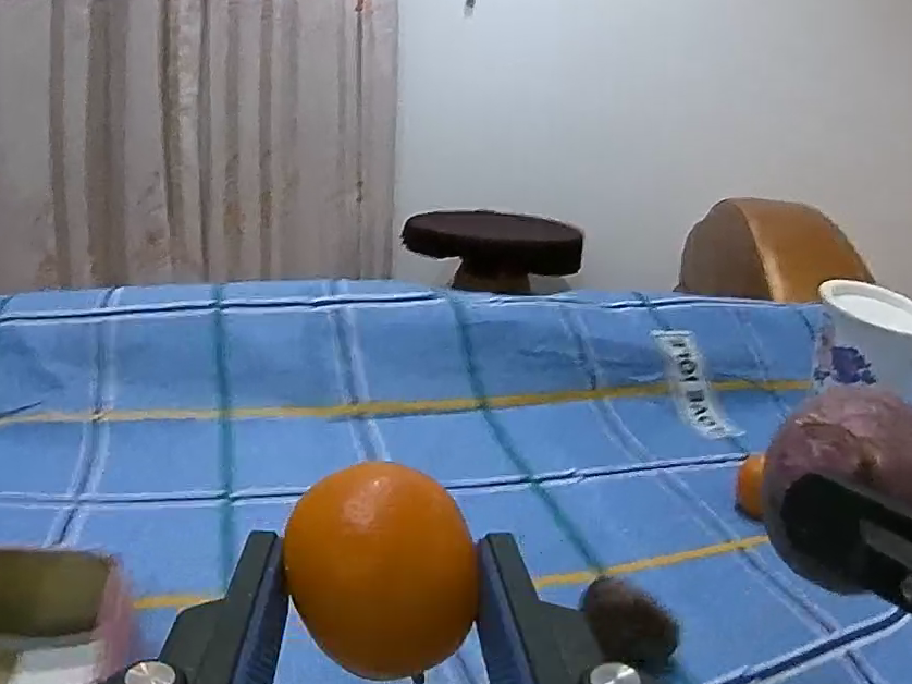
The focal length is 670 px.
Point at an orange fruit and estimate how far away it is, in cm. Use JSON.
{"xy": [377, 545], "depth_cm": 10.7}
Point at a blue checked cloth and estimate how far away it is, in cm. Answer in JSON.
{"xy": [152, 427], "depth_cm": 37.2}
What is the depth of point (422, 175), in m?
2.641
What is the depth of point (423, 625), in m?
0.107
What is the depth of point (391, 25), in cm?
234.0
